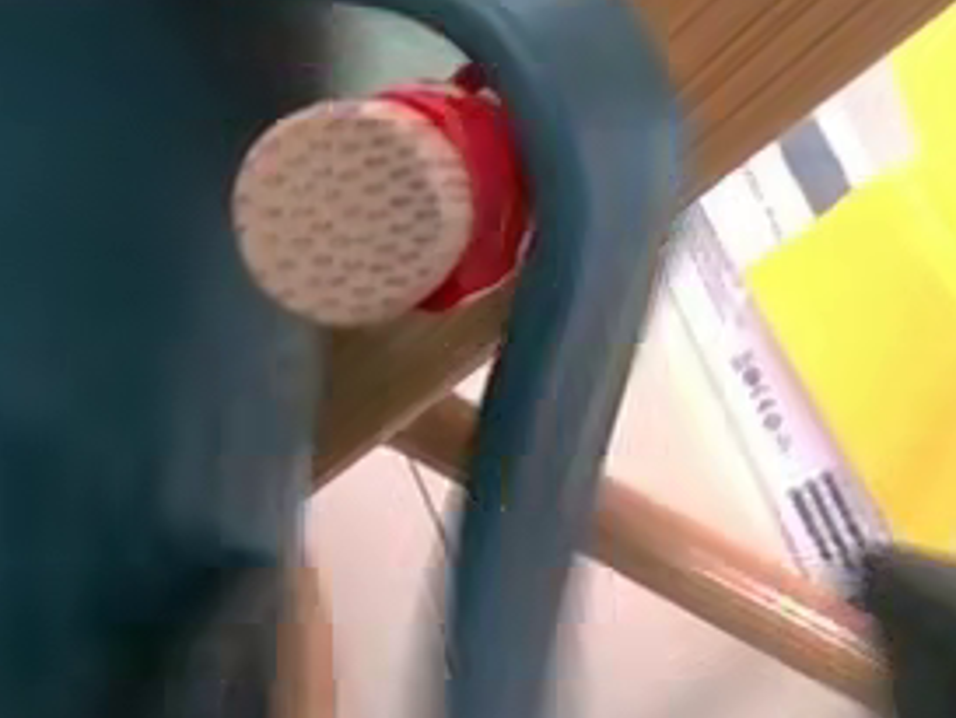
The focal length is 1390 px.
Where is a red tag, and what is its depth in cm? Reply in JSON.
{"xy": [453, 190], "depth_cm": 7.6}
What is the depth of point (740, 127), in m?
0.11
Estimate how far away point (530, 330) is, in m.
0.08
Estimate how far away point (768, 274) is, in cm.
36.1
